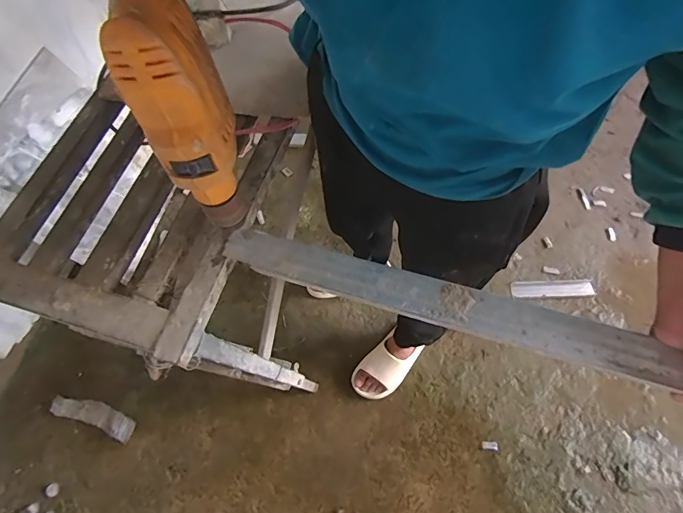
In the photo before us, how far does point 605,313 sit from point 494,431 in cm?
49.2

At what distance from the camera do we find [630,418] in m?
1.134

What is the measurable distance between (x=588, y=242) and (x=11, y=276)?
4.731 ft

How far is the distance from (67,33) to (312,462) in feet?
4.392

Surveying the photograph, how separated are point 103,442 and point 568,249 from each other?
147.6cm

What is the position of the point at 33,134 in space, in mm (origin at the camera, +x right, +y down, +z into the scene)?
(-809, -320, 1110)

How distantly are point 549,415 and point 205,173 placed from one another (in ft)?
3.787

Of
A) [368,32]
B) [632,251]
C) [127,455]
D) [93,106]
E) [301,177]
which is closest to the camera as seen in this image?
[368,32]

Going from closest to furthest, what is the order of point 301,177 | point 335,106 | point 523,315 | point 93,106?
point 523,315, point 335,106, point 93,106, point 301,177

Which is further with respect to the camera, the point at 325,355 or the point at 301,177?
the point at 325,355

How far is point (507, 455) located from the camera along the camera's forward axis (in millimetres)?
1099

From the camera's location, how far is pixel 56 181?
1.810 ft

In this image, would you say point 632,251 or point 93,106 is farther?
point 632,251

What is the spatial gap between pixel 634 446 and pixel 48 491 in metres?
1.524

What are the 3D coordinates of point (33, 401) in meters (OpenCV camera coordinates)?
(-0.894, 0.420, 1.229)

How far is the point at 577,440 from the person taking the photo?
1.111 m

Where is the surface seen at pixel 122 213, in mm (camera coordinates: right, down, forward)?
(-273, -53, 528)

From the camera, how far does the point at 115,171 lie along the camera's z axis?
0.561m

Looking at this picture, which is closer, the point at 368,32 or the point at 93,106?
the point at 368,32

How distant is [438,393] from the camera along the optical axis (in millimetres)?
1178

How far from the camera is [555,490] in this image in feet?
3.479

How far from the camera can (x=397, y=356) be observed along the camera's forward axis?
113.5 cm

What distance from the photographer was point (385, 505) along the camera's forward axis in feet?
3.484
